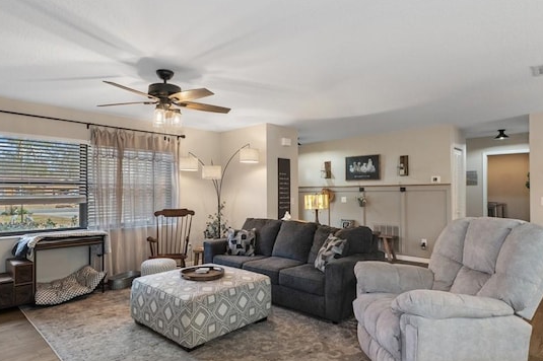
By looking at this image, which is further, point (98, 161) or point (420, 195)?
point (420, 195)

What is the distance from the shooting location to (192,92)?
115 inches

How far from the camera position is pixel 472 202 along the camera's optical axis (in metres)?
7.91

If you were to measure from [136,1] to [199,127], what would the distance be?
3.84 metres

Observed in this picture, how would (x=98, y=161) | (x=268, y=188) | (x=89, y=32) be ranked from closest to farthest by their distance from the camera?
(x=89, y=32)
(x=98, y=161)
(x=268, y=188)

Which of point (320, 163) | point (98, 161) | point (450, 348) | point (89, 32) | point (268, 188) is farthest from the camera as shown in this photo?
point (320, 163)

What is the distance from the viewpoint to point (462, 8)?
2.20 meters

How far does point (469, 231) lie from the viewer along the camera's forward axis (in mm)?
2645

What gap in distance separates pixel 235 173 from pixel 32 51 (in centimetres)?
376

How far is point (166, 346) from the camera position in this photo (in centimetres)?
275

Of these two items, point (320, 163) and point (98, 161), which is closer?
point (98, 161)

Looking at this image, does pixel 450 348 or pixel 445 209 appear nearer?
pixel 450 348

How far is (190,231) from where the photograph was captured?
5.75 metres

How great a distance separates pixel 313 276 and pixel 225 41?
2.42 metres

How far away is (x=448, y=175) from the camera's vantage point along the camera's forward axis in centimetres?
590

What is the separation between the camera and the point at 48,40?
2.51 meters

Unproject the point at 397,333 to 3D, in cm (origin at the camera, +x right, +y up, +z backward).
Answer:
(80, -98, -206)

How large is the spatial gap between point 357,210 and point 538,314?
151 inches

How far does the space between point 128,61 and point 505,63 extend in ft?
11.4

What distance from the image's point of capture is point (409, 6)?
85.3 inches

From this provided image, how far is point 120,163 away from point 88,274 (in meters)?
1.64

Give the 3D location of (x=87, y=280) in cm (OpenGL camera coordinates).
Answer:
(-247, -134, -422)

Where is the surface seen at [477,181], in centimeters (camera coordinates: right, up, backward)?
(489, -2, -786)
